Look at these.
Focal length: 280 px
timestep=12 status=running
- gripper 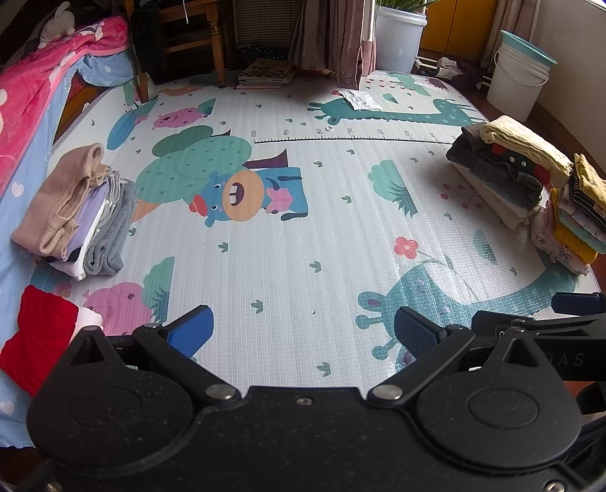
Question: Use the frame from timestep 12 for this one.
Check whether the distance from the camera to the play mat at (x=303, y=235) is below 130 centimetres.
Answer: Yes

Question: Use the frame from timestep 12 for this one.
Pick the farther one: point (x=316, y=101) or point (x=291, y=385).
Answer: Point (x=316, y=101)

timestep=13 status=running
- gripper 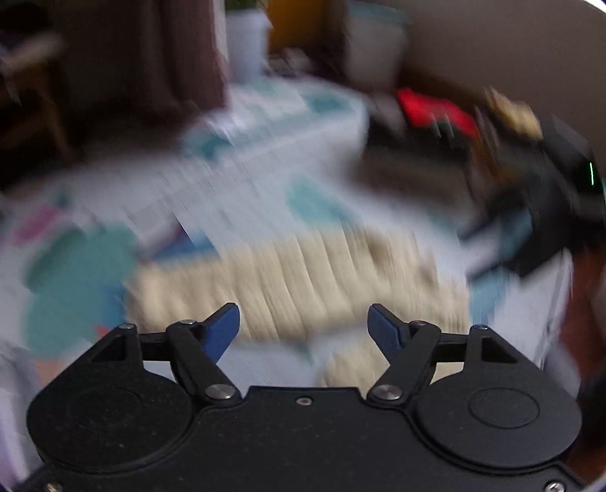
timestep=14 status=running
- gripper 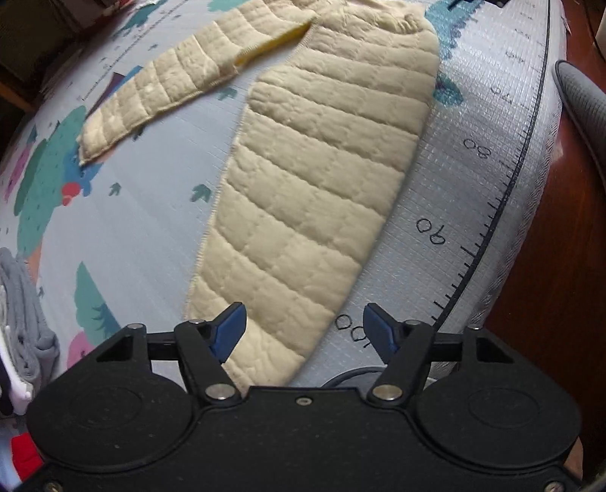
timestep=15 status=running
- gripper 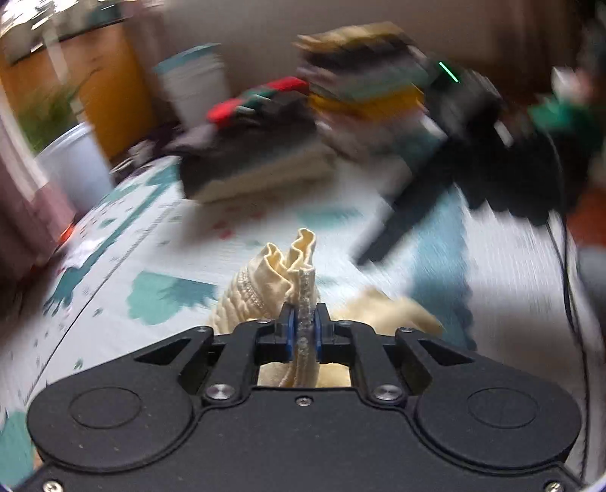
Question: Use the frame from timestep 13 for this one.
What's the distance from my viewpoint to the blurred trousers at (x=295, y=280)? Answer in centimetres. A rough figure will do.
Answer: Approximately 48 centimetres

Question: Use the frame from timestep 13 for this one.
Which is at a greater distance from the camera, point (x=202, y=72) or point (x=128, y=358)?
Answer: Point (x=202, y=72)

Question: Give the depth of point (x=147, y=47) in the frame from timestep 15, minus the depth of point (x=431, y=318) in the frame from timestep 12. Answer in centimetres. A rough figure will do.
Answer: 78 centimetres

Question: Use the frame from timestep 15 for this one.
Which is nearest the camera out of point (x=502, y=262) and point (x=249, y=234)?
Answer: Point (x=502, y=262)

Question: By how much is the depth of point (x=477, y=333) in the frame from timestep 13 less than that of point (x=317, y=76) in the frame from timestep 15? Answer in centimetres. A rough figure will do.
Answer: 41 centimetres

